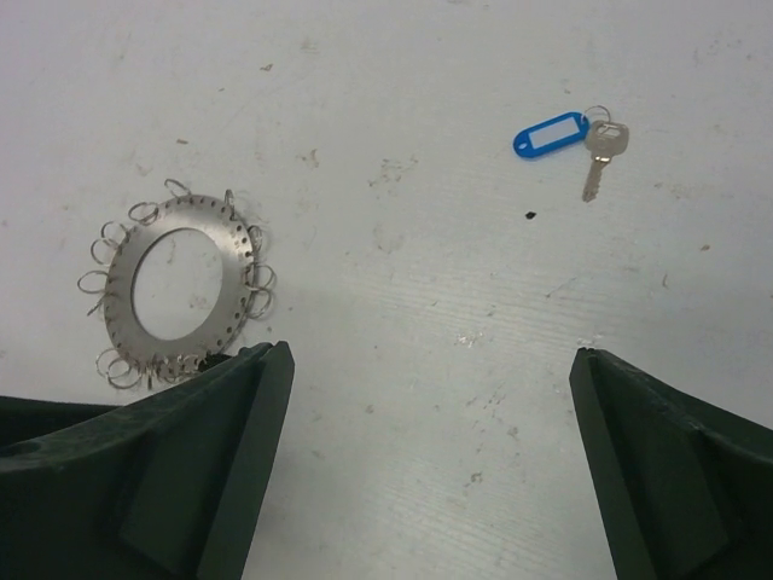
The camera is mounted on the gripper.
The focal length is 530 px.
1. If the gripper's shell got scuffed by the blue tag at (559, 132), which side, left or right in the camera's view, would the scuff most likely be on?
Right.
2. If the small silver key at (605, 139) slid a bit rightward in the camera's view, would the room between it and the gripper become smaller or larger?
Larger.
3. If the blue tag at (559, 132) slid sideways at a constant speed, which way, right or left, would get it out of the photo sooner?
Right.
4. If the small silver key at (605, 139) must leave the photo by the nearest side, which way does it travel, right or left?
Right.
